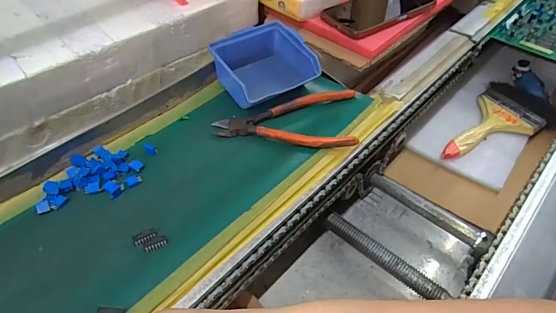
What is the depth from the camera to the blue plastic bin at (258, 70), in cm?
45.5
